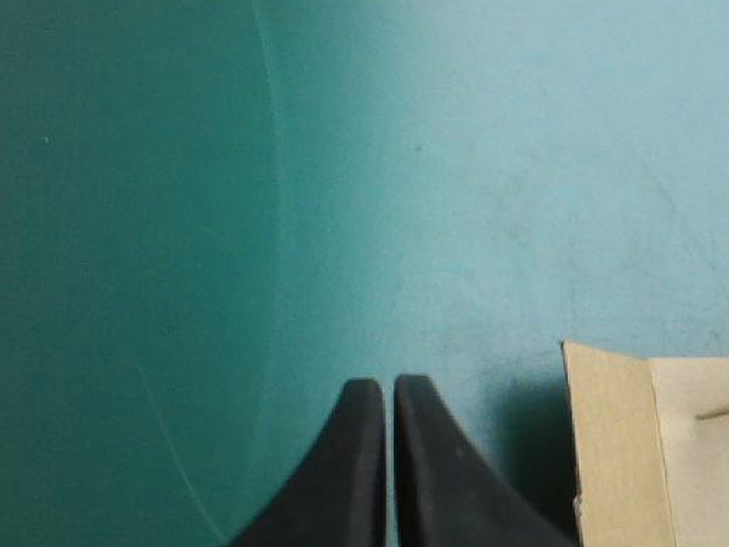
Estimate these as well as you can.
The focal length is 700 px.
<question>From where this photo was taken, how far away is the surface at <64, 212>? Roughly is fine.</question>
<answer>Around 37 cm</answer>
<question>The surface at <471, 60> closer than 90 cm to the lens?</question>
<answer>Yes</answer>
<question>In the actual world, the surface at <471, 60> is how far from the surface at <64, 212>? Roughly is fine.</question>
<answer>Around 23 cm</answer>
<question>Need depth of the surface at <164, 427> from the camera. Roughly is fine.</question>
<answer>Around 34 cm</answer>
<question>depth of the surface at <196, 203>
Roughly is fine.</question>
<answer>Around 37 cm</answer>
<question>Looking at this photo, what's the depth of the surface at <186, 100>? Roughly is fine.</question>
<answer>Around 39 cm</answer>
<question>What distance separates the surface at <133, 464> from the camera? Roughly is fine.</question>
<answer>Around 34 cm</answer>
<question>Quick one: depth of the surface at <143, 360>? Roughly is fine.</question>
<answer>Around 35 cm</answer>
